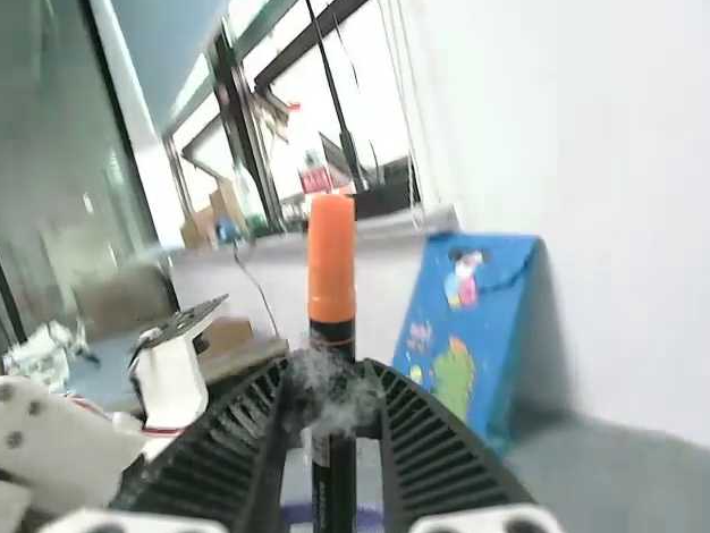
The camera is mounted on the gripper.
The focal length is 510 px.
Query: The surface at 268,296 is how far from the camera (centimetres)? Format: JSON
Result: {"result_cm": 136.7}
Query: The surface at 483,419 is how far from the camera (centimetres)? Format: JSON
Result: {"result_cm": 57.0}
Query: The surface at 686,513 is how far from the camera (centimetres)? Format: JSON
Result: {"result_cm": 41.7}
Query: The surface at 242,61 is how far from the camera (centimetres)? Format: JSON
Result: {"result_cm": 154.0}
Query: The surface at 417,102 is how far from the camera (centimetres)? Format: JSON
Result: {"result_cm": 70.5}
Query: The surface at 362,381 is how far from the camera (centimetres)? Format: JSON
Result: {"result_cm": 11.7}
